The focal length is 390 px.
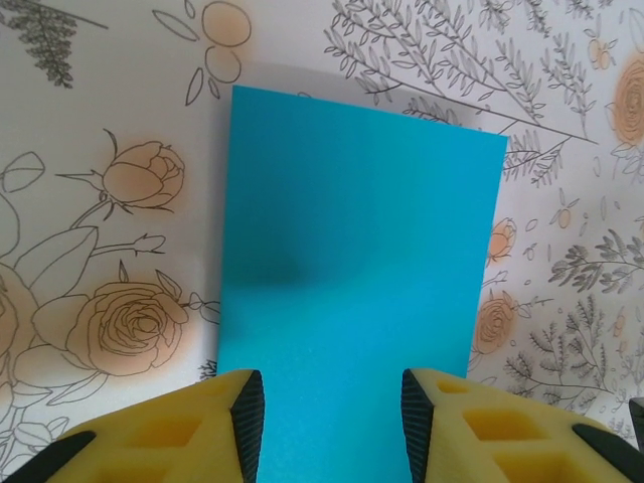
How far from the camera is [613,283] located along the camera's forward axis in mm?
224

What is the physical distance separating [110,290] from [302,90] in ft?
0.249

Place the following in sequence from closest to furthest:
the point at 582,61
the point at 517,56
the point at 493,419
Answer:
the point at 493,419
the point at 517,56
the point at 582,61

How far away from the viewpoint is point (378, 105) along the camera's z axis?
0.128m

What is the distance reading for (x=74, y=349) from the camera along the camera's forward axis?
9.7cm

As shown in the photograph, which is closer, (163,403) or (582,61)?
(163,403)

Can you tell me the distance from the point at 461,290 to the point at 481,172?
0.042 m

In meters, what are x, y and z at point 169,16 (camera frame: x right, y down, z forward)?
(-0.038, -0.055, 0.095)

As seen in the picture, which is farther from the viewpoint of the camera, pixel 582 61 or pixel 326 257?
pixel 582 61

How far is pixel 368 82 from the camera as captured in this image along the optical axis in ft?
0.408

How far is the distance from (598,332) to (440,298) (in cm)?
15.1

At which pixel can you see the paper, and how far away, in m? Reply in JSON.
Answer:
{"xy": [352, 262], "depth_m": 0.121}

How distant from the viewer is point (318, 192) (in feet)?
0.368

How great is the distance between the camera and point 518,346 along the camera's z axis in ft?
0.621

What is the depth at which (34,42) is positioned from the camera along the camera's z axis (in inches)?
3.28

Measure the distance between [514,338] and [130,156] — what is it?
0.179 meters

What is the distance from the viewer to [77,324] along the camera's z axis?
9.7 centimetres

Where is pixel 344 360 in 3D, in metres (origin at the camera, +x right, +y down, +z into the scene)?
(0.006, 0.039, 0.127)
